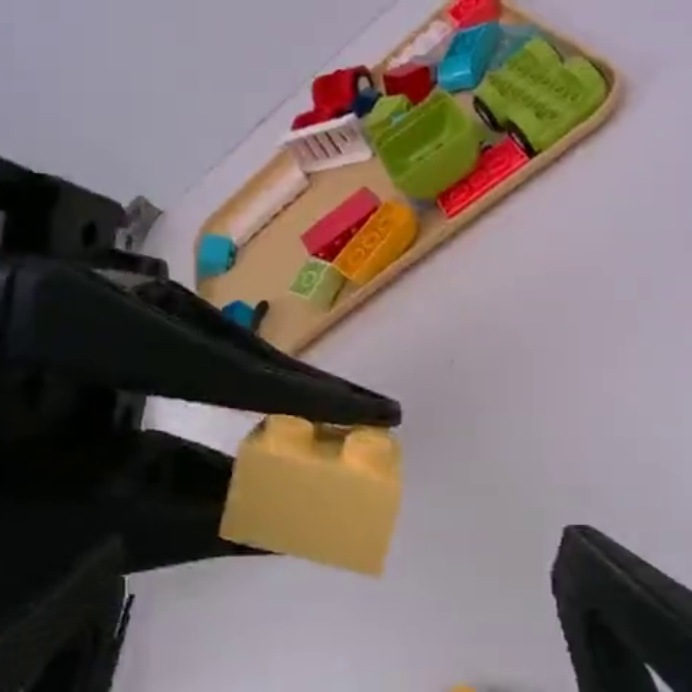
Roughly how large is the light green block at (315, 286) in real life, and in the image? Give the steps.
True size ≈ 3.2 cm
Endpoints: (307, 301), (330, 264)
Apparent size = √((330 - 307)² + (301 - 264)²) = 44 px
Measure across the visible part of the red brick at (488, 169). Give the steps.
True size ≈ 6.5 cm
Endpoints: (440, 205), (521, 145)
Apparent size = √((521 - 440)² + (205 - 145)²) = 101 px
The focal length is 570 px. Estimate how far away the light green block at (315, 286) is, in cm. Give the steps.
Distance from the camera = focal length · true size / apparent size = 570 · 3.2 / 44 = 41.5 cm
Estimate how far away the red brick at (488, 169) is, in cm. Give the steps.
Distance from the camera = focal length · true size / apparent size = 570 · 6.5 / 101 = 36.7 cm
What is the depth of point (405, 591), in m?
0.293
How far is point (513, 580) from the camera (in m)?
0.263
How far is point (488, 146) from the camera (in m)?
0.393
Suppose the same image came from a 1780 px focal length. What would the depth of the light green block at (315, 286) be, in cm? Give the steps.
Distance from the camera = focal length · true size / apparent size = 1780 · 3.2 / 44 = 129.5 cm
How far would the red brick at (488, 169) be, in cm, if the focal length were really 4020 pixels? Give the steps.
Distance from the camera = focal length · true size / apparent size = 4020 · 6.5 / 101 = 258.7 cm
